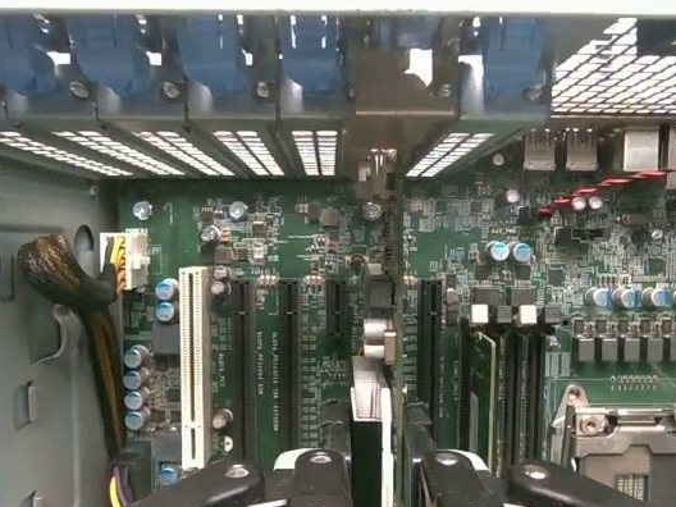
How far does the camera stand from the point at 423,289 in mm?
216

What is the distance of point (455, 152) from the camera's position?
0.156 metres

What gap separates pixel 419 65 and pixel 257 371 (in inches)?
6.03

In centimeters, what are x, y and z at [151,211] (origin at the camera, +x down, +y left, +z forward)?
(-1.8, 8.1, 22.1)

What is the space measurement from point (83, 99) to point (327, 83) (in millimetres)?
55

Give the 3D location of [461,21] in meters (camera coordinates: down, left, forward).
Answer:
(-0.048, -0.026, 0.105)

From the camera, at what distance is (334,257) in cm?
22.2

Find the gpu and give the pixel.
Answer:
(371, 380)

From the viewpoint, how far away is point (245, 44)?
0.350ft

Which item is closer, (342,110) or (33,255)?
(342,110)

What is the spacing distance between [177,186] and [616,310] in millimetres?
203

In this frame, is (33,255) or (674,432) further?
(674,432)

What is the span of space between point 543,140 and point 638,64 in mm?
71

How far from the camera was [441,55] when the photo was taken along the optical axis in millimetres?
111

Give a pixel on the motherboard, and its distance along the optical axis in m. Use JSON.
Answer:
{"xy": [283, 289], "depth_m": 0.214}

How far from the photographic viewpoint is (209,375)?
0.218 m

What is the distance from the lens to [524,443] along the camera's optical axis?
0.223 metres

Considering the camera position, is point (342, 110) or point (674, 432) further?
point (674, 432)

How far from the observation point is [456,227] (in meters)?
0.223
